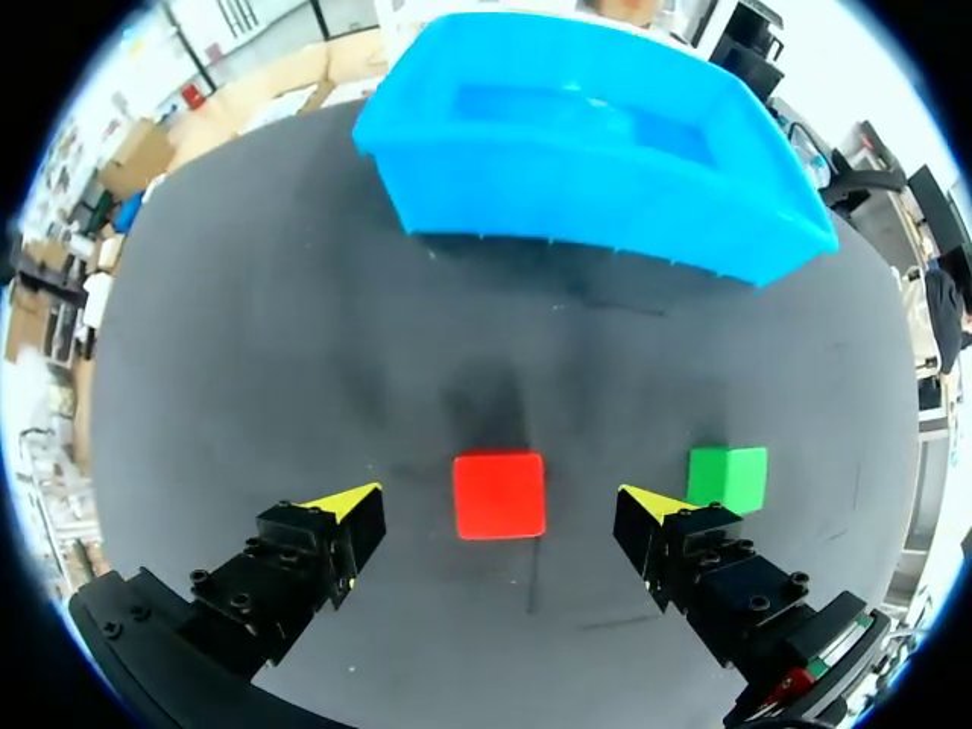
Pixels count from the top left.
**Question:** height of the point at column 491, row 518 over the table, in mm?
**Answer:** approx. 29 millimetres

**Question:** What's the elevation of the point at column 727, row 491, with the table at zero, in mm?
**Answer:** approx. 28 millimetres

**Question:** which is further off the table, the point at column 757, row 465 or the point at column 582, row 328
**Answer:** the point at column 757, row 465

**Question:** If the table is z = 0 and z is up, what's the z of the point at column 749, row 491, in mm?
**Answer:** approx. 28 millimetres

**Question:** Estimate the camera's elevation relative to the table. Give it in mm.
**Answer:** approx. 136 millimetres

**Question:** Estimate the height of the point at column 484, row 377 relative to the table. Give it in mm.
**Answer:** approx. 0 millimetres

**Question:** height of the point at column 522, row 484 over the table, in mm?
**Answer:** approx. 29 millimetres

